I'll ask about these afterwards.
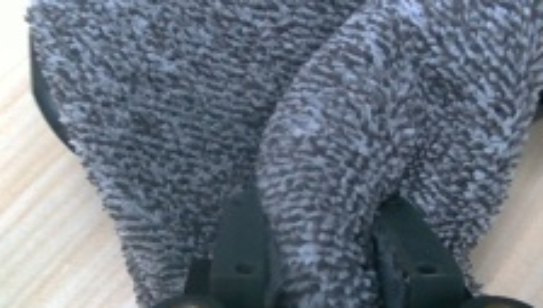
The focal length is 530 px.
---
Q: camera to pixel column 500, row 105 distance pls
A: About 9.2 centimeters
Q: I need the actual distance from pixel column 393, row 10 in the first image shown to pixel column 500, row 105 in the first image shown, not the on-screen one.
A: About 2.5 centimeters
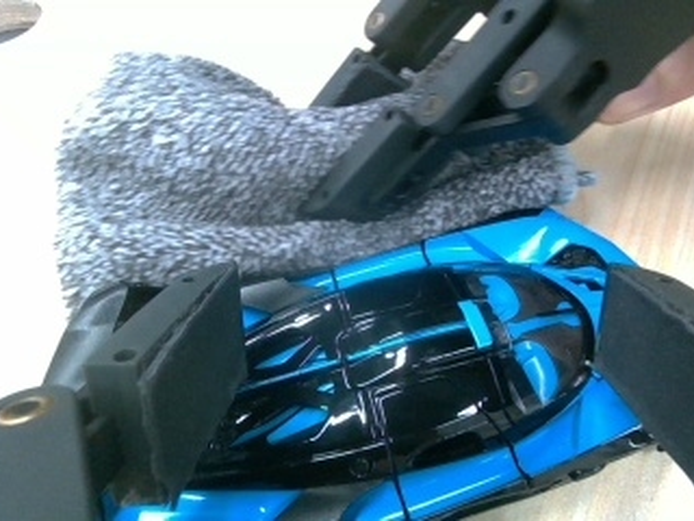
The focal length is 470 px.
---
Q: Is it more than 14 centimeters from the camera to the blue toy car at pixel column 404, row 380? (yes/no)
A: No
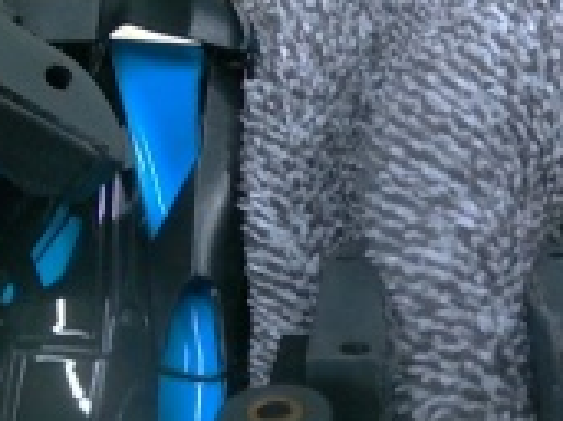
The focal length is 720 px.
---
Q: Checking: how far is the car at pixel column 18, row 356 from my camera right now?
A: About 9.8 centimeters
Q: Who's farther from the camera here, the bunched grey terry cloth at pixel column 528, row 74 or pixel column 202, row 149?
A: Pixel column 202, row 149
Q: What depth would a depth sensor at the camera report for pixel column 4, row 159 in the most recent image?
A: About 9.9 centimeters
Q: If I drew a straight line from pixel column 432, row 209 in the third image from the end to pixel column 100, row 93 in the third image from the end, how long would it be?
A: About 6.3 centimeters
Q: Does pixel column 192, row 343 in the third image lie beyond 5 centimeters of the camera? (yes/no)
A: Yes
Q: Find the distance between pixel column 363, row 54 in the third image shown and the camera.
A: About 9.7 centimeters
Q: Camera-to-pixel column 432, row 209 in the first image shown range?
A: About 9.1 centimeters
